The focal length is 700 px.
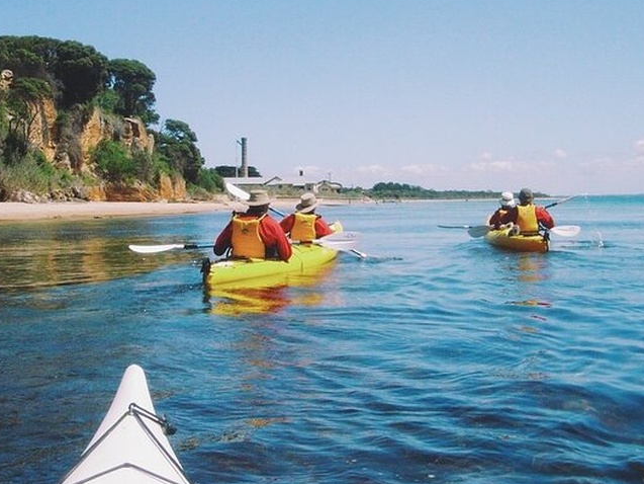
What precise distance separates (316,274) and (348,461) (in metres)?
8.82

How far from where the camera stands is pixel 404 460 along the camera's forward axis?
384 centimetres

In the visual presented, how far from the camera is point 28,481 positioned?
145 inches

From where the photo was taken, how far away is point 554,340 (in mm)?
6959

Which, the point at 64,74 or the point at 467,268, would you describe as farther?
the point at 64,74

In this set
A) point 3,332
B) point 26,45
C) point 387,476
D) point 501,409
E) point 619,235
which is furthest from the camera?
point 26,45

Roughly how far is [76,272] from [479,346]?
9.25 meters

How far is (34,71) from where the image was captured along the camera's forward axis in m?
48.0

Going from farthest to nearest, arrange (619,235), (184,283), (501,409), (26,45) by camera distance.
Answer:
(26,45) → (619,235) → (184,283) → (501,409)

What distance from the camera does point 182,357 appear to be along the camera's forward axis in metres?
6.53

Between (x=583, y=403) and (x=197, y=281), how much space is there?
853 centimetres

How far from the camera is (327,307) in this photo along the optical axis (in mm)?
9265

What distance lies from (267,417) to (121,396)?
1.39m

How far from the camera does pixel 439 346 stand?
6.81 metres

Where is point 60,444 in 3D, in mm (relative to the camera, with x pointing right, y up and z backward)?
(-1549, -1198, -4242)

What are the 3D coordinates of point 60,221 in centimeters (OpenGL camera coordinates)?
(-1252, 99, -3429)

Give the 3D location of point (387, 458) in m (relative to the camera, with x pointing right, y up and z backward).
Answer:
(0.37, -1.20, -3.87)

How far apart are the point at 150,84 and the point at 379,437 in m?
75.1

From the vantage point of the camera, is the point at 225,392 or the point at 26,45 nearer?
the point at 225,392

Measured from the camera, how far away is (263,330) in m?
7.71

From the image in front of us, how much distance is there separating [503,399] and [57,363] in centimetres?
390

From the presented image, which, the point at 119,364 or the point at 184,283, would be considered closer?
the point at 119,364

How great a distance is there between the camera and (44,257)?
16.4m
